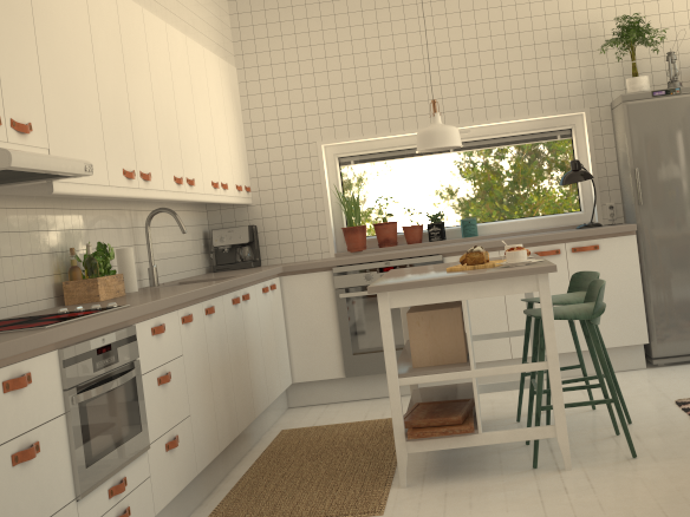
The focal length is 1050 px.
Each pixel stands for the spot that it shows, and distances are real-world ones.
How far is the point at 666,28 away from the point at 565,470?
3.32m

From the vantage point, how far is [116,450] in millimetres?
3484

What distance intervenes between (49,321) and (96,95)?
137 centimetres

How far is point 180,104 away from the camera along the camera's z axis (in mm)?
5711

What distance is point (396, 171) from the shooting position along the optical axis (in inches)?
292

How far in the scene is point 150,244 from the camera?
18.8 ft

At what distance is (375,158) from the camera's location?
744 cm

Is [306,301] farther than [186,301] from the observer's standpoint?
Yes

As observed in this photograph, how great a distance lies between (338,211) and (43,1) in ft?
12.2

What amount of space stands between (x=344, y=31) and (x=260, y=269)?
1881 mm

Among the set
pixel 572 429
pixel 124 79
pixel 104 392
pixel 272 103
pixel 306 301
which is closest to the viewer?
pixel 104 392

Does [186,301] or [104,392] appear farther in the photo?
[186,301]

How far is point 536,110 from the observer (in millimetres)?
7116

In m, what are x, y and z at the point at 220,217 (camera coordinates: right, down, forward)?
(-0.87, -0.29, 7.40)

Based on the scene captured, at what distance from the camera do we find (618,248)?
6548 mm

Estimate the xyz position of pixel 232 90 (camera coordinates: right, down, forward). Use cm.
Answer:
(-76, -114, 710)

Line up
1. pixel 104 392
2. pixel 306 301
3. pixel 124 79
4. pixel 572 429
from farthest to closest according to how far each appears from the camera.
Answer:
pixel 306 301, pixel 572 429, pixel 124 79, pixel 104 392

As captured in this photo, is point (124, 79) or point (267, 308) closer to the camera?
point (124, 79)

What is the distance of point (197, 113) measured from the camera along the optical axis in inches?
239

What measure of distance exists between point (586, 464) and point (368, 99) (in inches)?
140

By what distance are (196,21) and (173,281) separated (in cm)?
157

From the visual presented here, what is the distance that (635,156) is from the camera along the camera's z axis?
6.55m

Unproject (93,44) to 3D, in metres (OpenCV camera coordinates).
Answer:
(-1.05, -0.90, 4.43)
